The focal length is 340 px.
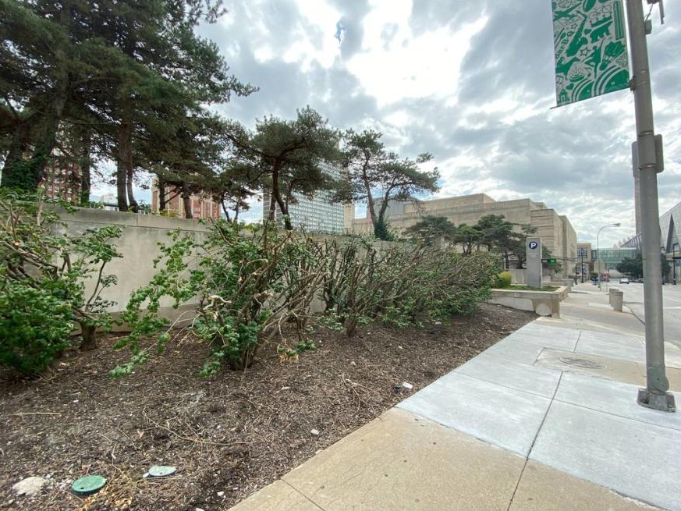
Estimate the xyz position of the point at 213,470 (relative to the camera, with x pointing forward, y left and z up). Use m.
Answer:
(2.13, 0.80, -1.36)

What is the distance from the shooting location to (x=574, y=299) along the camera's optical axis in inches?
698

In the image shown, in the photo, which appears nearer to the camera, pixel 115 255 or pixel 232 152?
pixel 115 255

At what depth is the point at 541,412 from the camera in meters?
3.11

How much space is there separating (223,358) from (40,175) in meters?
7.26

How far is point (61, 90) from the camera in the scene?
742 cm

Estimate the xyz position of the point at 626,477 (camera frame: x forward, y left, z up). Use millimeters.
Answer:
(2143, -1868, -1449)

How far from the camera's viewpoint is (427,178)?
16.7 metres

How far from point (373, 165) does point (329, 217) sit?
356 centimetres

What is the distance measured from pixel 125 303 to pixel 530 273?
14.3 metres

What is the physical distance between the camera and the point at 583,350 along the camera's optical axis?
18.2ft

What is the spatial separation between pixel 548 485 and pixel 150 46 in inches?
415

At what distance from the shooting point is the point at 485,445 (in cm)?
253

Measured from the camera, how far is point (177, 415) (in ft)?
8.66

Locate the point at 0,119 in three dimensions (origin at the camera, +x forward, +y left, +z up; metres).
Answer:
(9.14, 8.99, 3.59)

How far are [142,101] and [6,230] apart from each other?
18.1 feet

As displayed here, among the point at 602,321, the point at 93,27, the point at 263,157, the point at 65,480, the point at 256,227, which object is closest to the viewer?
the point at 65,480

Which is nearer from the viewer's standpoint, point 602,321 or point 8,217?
point 8,217

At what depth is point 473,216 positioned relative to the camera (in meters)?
78.0

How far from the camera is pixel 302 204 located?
17613mm

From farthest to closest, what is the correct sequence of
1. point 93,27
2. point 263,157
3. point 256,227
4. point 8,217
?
point 263,157 > point 93,27 > point 256,227 > point 8,217

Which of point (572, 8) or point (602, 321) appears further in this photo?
point (602, 321)

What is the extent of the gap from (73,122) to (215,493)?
1091cm
